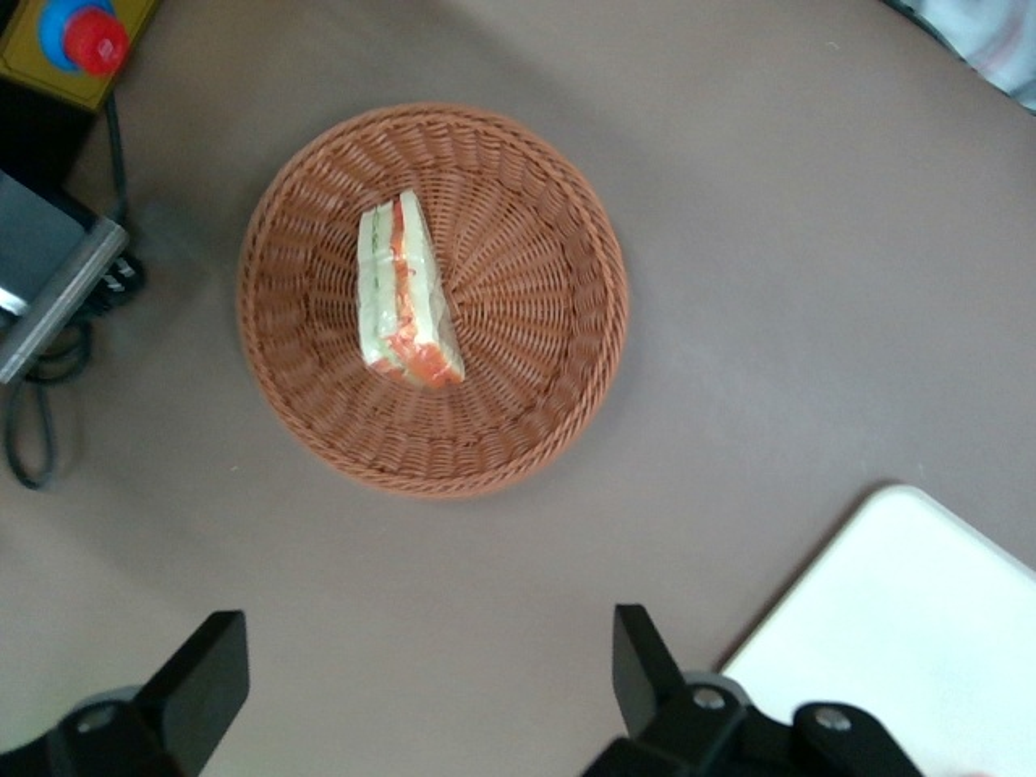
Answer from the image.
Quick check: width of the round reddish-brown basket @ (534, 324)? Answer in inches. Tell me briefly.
Probably around 11.5 in.

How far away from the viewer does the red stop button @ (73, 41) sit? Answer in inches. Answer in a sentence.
It's roughly 16.5 in from the lens.

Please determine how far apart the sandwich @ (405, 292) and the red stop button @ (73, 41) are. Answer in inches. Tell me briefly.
Best guess: 11.0 in.

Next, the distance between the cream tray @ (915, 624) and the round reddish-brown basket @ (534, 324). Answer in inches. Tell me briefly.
About 17.1 in.

